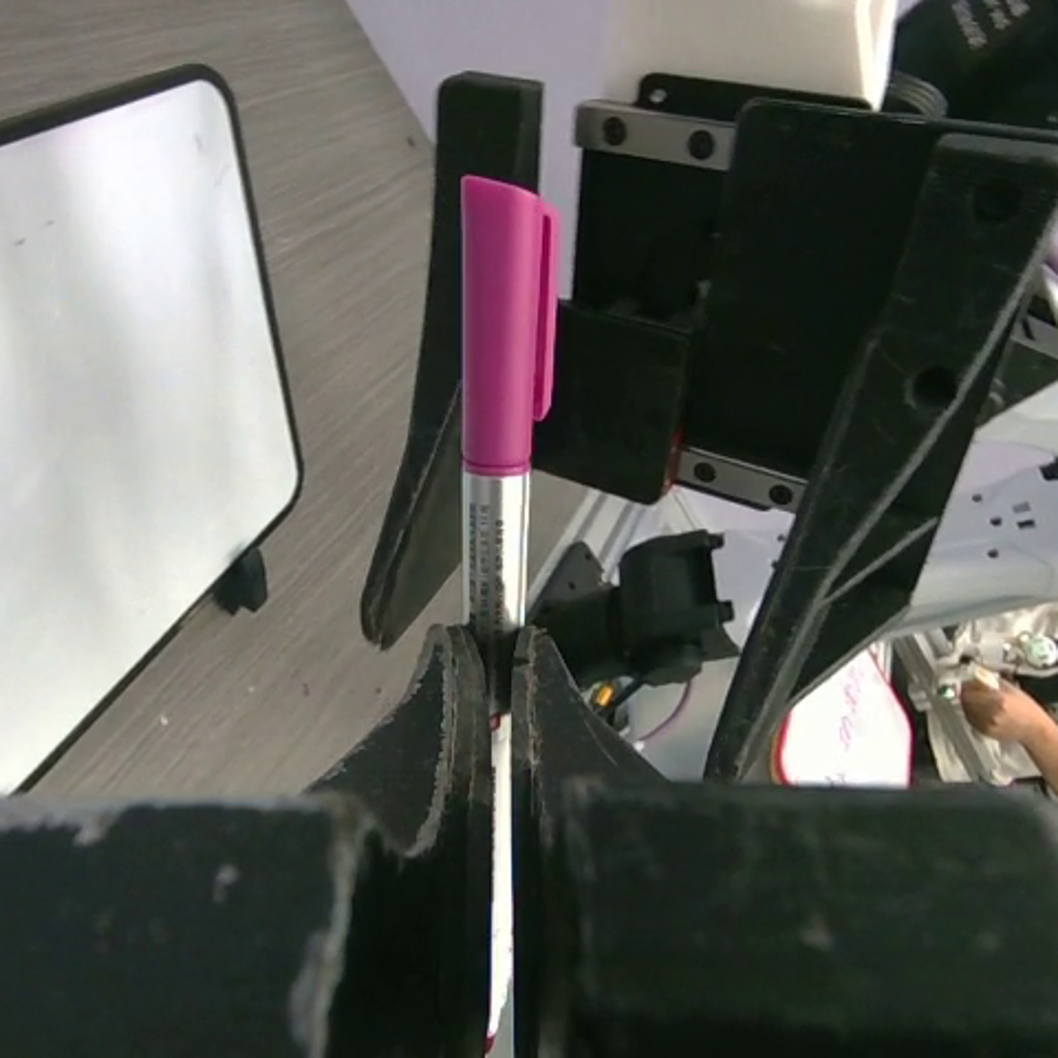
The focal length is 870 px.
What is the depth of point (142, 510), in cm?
34.5
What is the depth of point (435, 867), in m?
0.044
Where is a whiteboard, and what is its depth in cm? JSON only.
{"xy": [51, 424], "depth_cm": 29.0}
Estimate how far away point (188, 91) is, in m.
0.318
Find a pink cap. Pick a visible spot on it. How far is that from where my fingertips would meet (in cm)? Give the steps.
Where the fingertips would meet: at (496, 640), depth ≈ 14.9 cm
Pink cap: at (510, 225), depth ≈ 12.3 cm
Forward = object depth − fingertip depth = 12.3 − 14.9 = -2.6 cm
Right of the fingertips ≈ 0.3 cm
Down from the fingertips ≈ -6.2 cm
Distance = √(forward² + right² + down²) = √((-2.6)² + 0.3² + (-6.2)²) = 6.7 cm
